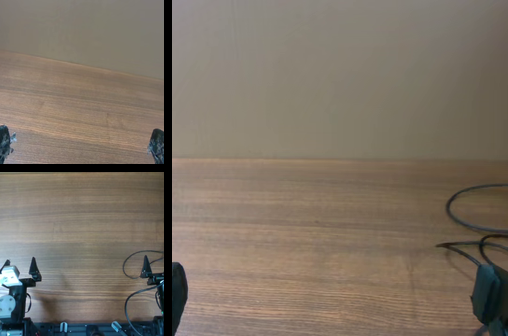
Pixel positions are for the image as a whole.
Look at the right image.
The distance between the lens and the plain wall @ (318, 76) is 0.567 m.
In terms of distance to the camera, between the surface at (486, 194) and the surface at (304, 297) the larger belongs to the surface at (486, 194).
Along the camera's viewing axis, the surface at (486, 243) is 0.390 m out.
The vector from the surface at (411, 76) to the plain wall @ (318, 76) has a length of 0.171 m.
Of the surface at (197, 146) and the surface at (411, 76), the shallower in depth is the surface at (411, 76).
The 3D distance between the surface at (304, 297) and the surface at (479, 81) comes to 0.481 m.
